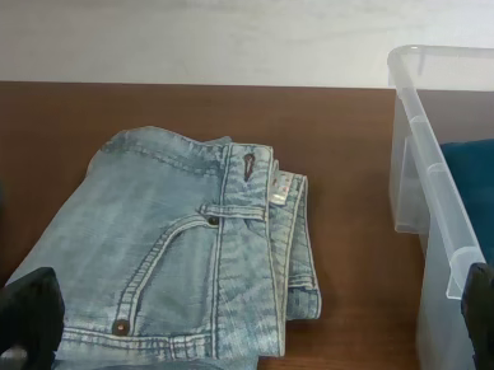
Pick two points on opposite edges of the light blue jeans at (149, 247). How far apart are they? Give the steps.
True span ≈ 19.7 cm
Endpoints: (35, 247), (310, 247)
Span in pixels = 310 - 35 = 275 px
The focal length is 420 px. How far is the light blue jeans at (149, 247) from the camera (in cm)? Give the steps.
Depth = focal length · true span / span in pixels = 420 · 19.7 / 275 = 30.1 cm
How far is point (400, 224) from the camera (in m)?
0.354
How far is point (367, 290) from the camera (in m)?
0.303
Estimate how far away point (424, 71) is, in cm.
35.9
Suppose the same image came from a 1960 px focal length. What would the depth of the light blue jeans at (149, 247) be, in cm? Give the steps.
Depth = focal length · true span / span in pixels = 1960 · 19.7 / 275 = 140.4 cm
